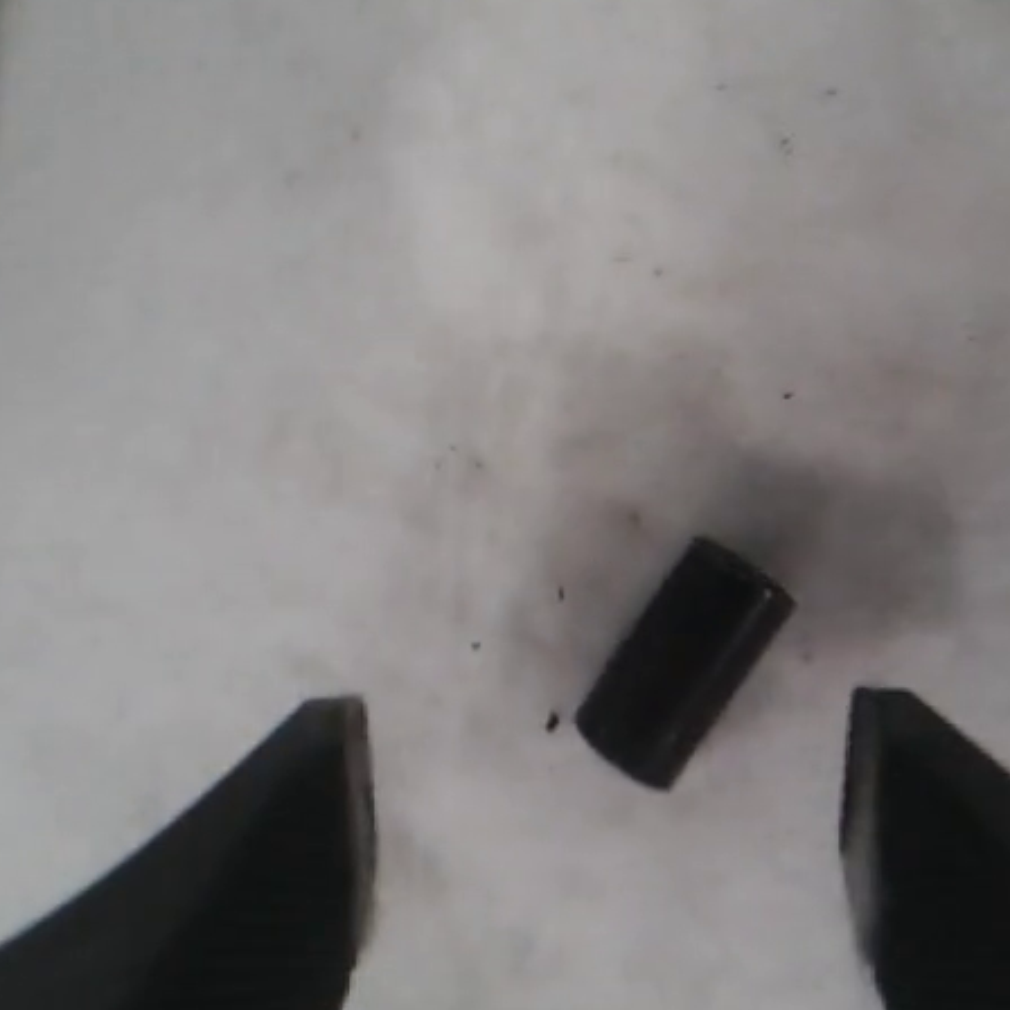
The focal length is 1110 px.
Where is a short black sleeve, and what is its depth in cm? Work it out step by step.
Position in the image: (686, 659)
Endpoints: (612, 762), (750, 564)
Apparent span = √((750 − 612)² + (762 − 564)²) = 241 px
Actual span ≈ 3.4 cm
Depth = focal length × actual span / apparent span = 1110 × 3.4 / 241 = 15.7 cm
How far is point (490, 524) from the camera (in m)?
0.17
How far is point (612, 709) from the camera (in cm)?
15.6
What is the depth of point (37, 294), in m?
0.18
